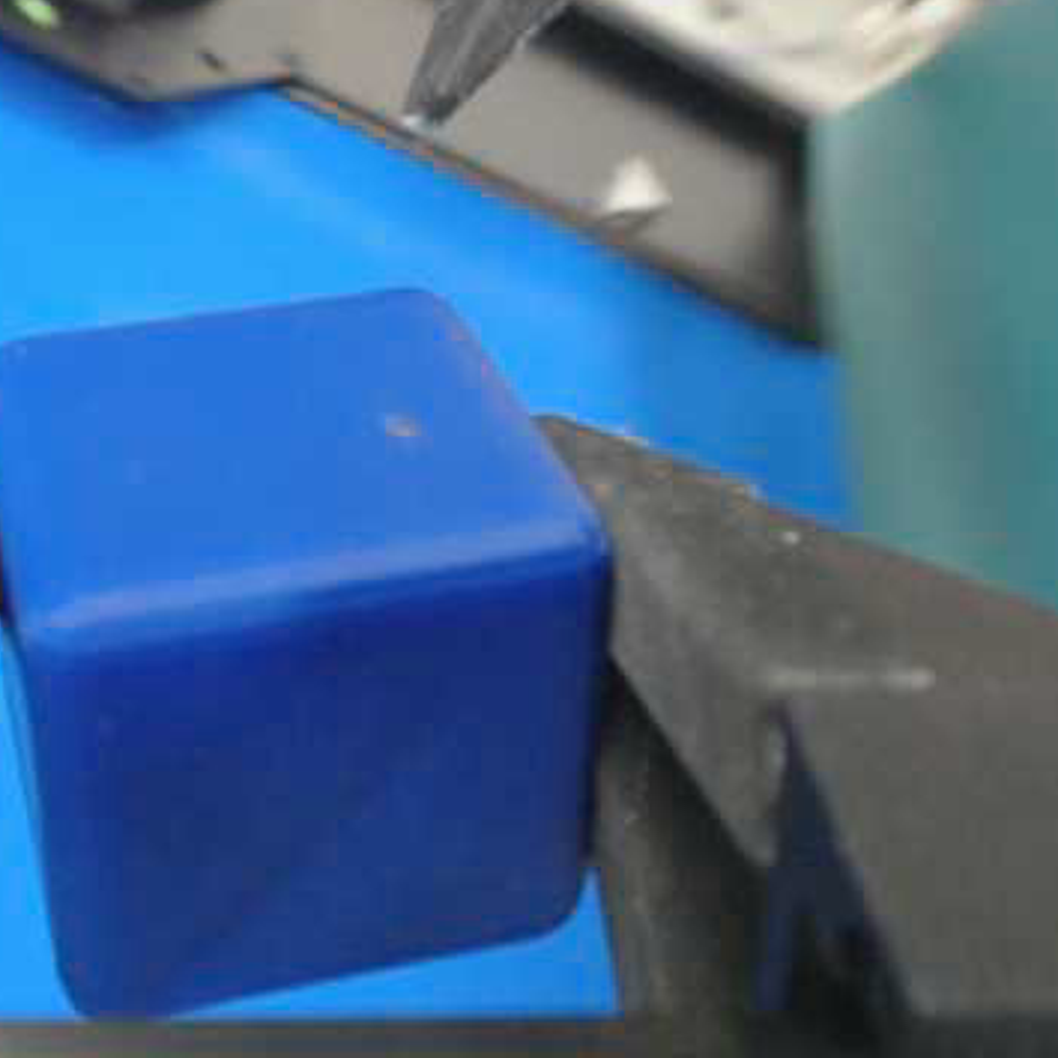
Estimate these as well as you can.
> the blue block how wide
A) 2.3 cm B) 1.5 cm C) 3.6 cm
C
